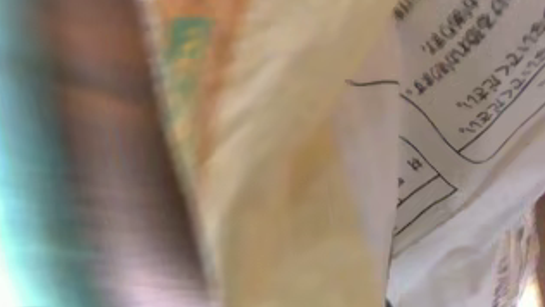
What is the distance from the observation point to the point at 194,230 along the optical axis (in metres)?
0.147

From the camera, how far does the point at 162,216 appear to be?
5.74 inches

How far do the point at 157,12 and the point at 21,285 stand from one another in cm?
7.5

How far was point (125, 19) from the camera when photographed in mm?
143

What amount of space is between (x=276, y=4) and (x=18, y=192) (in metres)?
0.078

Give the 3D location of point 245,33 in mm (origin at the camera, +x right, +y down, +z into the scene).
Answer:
(-6, -30, 141)

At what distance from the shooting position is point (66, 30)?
0.141 m

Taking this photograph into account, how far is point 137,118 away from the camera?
0.144 m

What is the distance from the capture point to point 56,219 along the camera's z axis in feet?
0.467

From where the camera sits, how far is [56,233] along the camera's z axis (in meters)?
0.143

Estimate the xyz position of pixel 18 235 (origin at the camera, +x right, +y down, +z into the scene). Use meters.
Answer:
(-0.061, 0.020, 0.141)

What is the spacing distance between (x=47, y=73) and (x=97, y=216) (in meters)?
0.037

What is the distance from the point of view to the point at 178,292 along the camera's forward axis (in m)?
0.147

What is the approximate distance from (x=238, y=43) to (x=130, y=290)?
6.8 centimetres

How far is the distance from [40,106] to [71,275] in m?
0.042

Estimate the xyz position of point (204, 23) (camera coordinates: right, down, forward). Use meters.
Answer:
(-0.017, -0.033, 0.143)

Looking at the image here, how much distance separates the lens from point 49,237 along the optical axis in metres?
0.142
